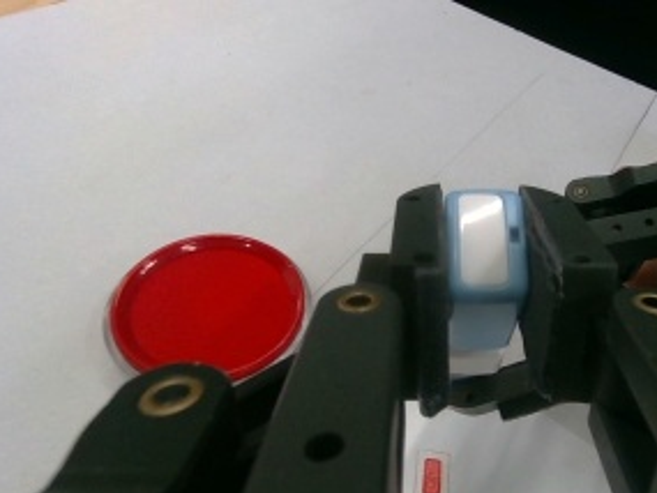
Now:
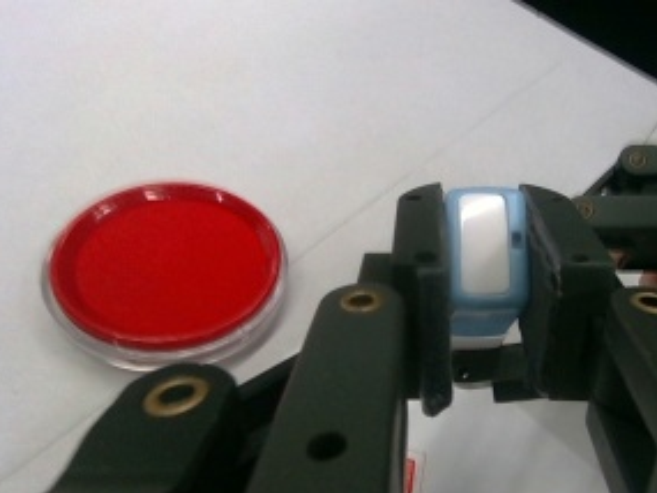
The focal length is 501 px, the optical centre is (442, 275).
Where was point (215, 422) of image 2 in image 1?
on the gripper
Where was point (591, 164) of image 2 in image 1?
[578, 170]
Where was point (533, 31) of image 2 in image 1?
[516, 46]
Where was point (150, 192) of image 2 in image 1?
[186, 245]
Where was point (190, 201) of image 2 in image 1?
[221, 250]
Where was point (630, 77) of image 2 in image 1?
[613, 80]
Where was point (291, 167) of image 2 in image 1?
[304, 206]
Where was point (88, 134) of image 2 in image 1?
[124, 198]
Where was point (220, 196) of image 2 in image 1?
[247, 243]
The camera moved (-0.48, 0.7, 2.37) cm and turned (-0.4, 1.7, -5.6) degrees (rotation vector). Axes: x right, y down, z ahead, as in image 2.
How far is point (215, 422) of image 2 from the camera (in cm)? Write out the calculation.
Same point in image 1: it moves with the camera, so can't triangulate
Depth ≈ 5.7 cm
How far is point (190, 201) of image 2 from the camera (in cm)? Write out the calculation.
Same point in image 1: (221, 250)
Lens distortion: small
With the camera's turn undone = (221, 250) rotated by (0.4, -1.7, 5.6) degrees = (207, 224)
Parallax in y = 224 − 201 = 23 px
Pixels from centre = 224 − 275 = -51 px
Depth = (focal length × move down − pixels from centre × move ahead) / parallax = (501 × 0.7 − (-51) × 2.37) / 23 = (350.7 − (-120.87)) / 23 = 471.57 / 23 = 20.5 cm
